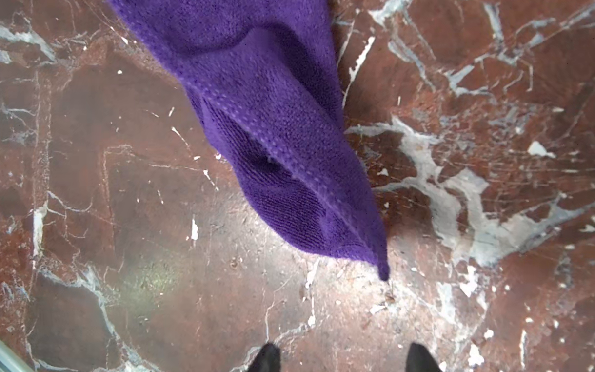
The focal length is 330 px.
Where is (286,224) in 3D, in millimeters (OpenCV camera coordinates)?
(-4, 16, 149)

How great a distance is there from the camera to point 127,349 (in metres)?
0.242

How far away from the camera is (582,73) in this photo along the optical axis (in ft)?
0.347

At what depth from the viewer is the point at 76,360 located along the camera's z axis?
10.61 inches

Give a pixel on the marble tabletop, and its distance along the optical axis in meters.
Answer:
(593,78), 0.104 meters

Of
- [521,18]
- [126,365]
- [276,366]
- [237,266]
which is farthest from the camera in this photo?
[126,365]

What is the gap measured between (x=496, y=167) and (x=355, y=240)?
64 mm

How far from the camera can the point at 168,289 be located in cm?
21.6

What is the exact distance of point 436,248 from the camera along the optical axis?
0.139 m

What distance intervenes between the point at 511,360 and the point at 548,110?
0.322 ft

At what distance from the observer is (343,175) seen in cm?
12.0

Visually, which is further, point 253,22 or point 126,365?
point 126,365

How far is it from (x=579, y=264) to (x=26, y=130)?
0.330 metres

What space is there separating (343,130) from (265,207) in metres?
0.048

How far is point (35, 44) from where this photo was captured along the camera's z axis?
0.766 feet

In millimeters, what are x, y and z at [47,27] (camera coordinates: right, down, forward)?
(-155, -94, 226)

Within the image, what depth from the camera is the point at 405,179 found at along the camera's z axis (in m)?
0.141

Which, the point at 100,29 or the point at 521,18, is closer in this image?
the point at 521,18
